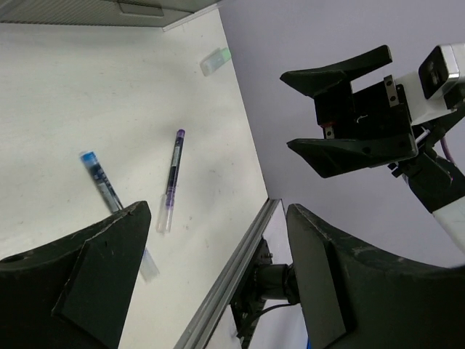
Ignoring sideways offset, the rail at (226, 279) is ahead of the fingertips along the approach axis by 0.076 m.
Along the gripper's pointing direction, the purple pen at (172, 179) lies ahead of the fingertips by 0.138 m.
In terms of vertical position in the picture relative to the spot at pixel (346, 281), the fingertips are further up.
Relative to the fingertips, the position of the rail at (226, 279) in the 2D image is lower.
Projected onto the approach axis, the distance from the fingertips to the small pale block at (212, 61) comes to 0.390 m.
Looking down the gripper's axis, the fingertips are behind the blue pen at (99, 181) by 0.076 m.
